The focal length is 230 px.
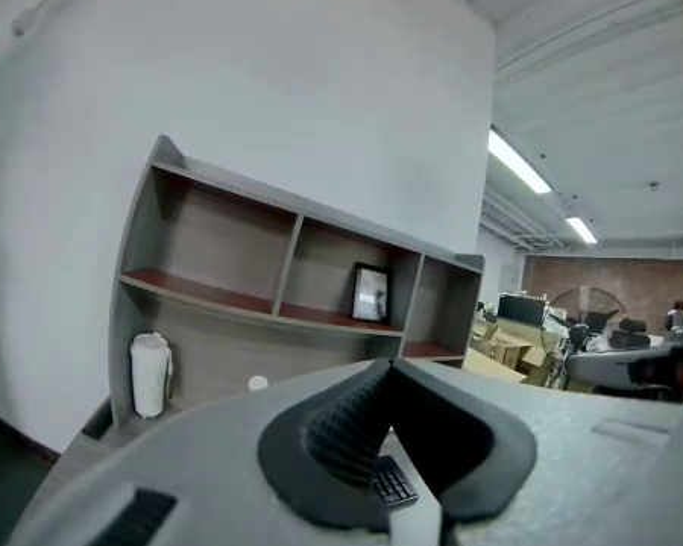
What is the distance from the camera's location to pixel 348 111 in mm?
581

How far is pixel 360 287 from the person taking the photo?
612mm

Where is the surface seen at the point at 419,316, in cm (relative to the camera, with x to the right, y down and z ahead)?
(25.3, 14.7, 72.1)

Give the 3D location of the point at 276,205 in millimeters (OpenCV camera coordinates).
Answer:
(-130, -131, 443)

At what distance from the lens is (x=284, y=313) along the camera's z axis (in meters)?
0.493

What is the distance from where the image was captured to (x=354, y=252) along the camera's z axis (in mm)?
629

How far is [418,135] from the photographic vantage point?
0.662m

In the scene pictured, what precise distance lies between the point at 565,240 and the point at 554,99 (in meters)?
4.060

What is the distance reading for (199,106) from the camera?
0.464m

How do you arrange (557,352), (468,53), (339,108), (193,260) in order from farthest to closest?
(557,352) > (468,53) > (339,108) > (193,260)

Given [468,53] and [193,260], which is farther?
[468,53]

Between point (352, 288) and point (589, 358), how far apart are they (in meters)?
0.540

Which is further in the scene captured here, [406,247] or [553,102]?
[553,102]

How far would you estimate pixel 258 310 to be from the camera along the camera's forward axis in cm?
46.2

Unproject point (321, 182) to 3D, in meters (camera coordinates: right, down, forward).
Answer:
(-0.060, -0.238, 0.585)

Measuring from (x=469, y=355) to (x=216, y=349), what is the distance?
125.1 cm

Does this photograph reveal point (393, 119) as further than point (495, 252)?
No

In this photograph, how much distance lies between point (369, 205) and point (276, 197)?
0.254 metres

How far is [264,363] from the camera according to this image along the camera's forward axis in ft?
1.928

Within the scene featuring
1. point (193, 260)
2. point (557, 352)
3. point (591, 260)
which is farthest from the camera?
point (591, 260)

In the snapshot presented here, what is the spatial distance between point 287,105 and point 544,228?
17.563ft

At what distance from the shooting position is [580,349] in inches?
47.38

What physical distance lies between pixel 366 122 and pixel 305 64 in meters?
0.255
